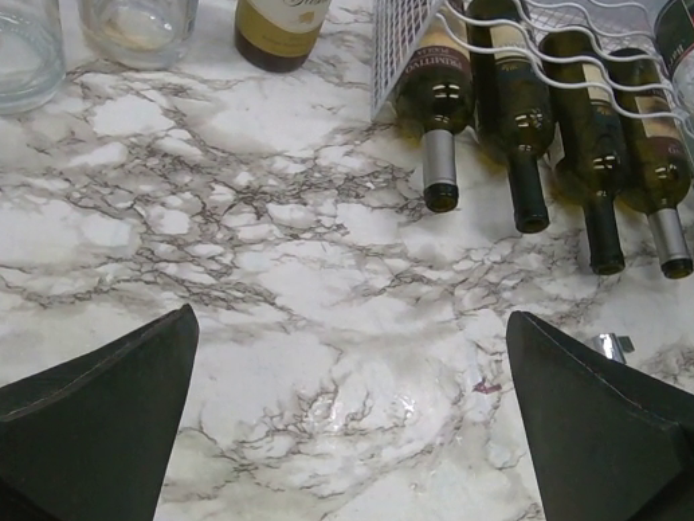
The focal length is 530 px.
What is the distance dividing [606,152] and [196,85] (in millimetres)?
389

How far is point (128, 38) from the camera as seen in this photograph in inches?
16.43

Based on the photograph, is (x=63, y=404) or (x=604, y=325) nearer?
(x=63, y=404)

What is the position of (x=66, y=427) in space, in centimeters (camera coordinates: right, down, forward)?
(-4.7, 2.8, 9.0)

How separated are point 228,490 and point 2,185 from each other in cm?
24.9

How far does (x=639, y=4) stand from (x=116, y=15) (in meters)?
0.549

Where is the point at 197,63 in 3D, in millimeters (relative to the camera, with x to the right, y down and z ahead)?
(-130, -173, 466)

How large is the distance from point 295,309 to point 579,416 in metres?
0.306

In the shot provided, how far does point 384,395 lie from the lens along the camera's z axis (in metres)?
0.386

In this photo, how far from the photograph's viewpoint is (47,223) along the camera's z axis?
359mm

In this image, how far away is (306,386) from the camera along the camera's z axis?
14.52 inches

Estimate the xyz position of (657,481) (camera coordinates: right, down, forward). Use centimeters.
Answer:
(4.3, 3.1, 7.0)

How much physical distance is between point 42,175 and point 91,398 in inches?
13.04

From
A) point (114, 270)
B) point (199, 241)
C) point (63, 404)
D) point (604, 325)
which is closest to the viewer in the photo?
point (63, 404)

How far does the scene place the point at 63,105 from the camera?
15.84 inches

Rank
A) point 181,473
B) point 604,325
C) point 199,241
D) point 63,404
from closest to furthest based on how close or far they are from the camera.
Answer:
1. point 63,404
2. point 181,473
3. point 199,241
4. point 604,325

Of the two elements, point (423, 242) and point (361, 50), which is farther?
point (361, 50)

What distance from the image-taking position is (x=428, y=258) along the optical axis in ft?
1.499

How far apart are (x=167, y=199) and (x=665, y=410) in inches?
14.69

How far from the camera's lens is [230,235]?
1.315ft

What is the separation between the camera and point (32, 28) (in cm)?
35.3

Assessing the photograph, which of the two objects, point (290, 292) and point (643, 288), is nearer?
point (290, 292)

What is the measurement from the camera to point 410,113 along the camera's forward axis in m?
0.467
